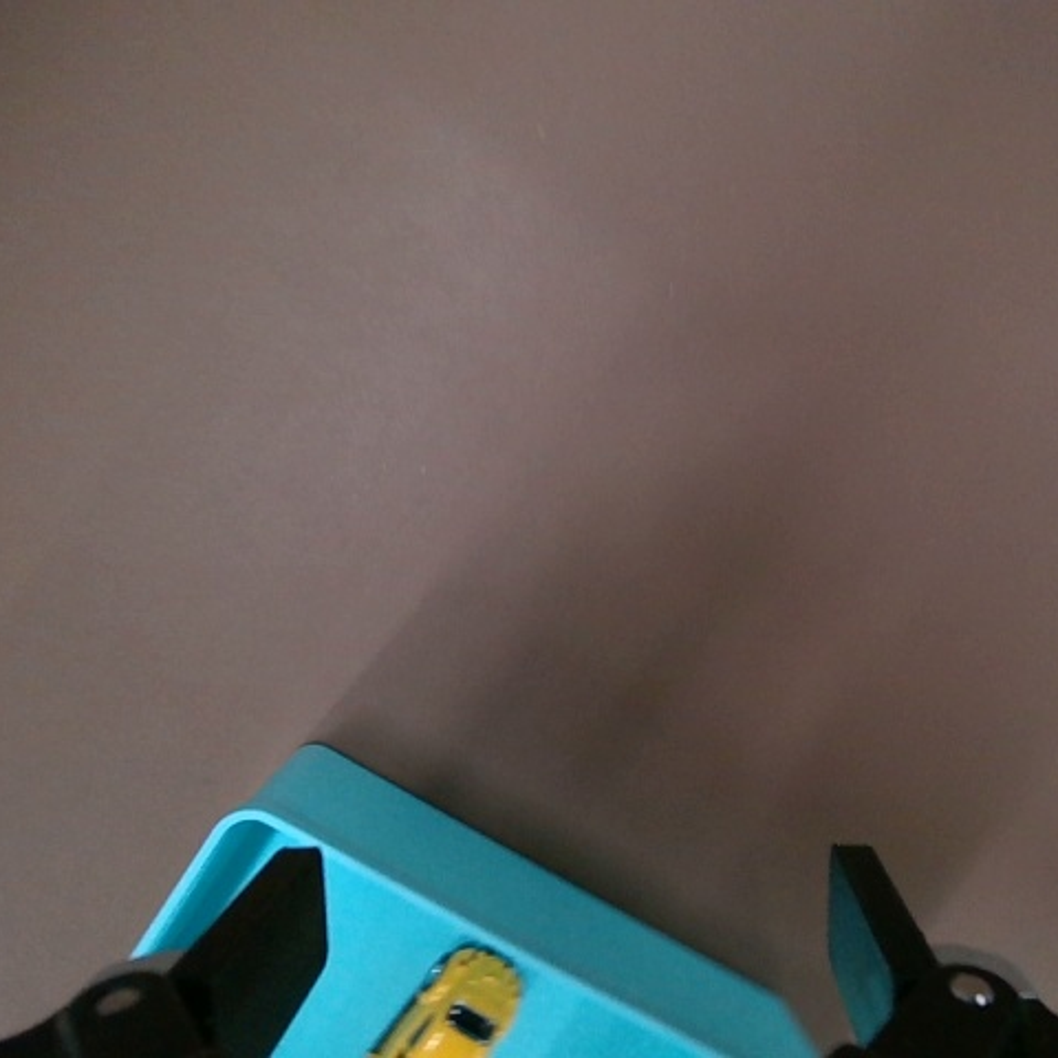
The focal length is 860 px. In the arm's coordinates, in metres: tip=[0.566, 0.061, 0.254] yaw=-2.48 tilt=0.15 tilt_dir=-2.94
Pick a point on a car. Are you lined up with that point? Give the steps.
Car: pixel (455, 1006)
Where the gripper would land: (541, 584)
Error right in the picture ≈ -0.053 m
Error up in the picture ≈ -0.206 m
Picture right, in the arm's axes = (cos(yaw), sin(yaw)) = (cos(-2.48), sin(-2.48)) = (-0.789, -0.614)
Picture up, in the arm's axes = (-sin(yaw), cos(yaw)) = (0.614, -0.789)
Move = error right × picture right + error up × picture up = -0.053 × (-0.789, -0.614) + (-0.206) × (0.614, -0.789) = (-0.085, 0.195) m
Goal = tip + move = (0.566, 0.061) + (-0.085, 0.195) = (0.481, 0.256) m
Distance to move = √((-0.085)² + 0.195²) = 0.213 m
Lined up (within 0.02 m)? 0.213 ≥ 0.02, so no
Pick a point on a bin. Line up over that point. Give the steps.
Bin: pixel (583, 924)
Where the gripper would land: (541, 584)
Error right in the picture ≈ 0.012 m
Error up in the picture ≈ -0.154 m
Picture right, in the arm's axes = (cos(yaw), sin(yaw)) = (cos(-2.48), sin(-2.48)) = (-0.789, -0.614)
Picture up, in the arm's axes = (-sin(yaw), cos(yaw)) = (0.614, -0.789)
Move = error right × picture right + error up × picture up = 0.012 × (-0.789, -0.614) + (-0.154) × (0.614, -0.789) = (-0.104, 0.114) m
Goal = tip + move = (0.566, 0.061) + (-0.104, 0.114) = (0.462, 0.175) m
Distance to move = √((-0.104)² + 0.114²) = 0.154 m
Lined up before moving (within 0.02 m)? 0.154 ≥ 0.02, so no
